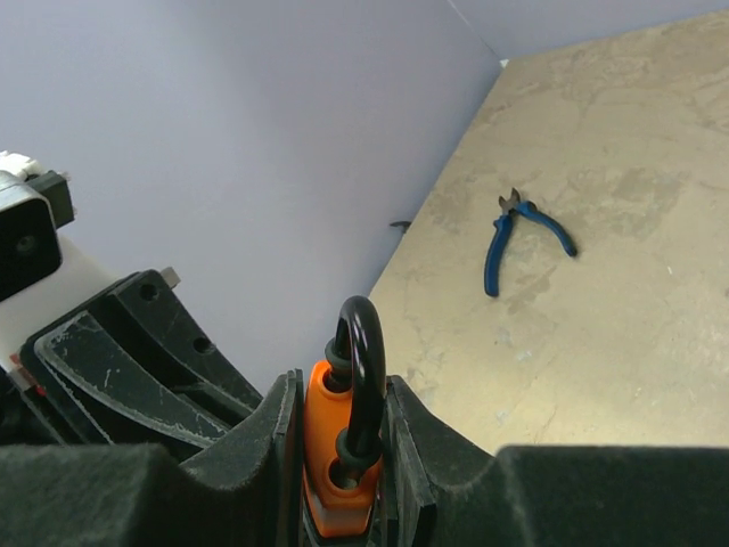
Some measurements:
**Need depth of the spot at pixel (91, 524) from the camera.**
Roughly 3.0 cm from the viewpoint.

**Compared with the spot at pixel (58, 286), is the spot at pixel (638, 63) closer to the camera? True or false?**
false

**What's the camera depth reading for the spot at pixel (714, 55)?**
That's 54.7 cm.

**At what distance from the camera does the spot at pixel (123, 400) appear?**
18.1 cm.

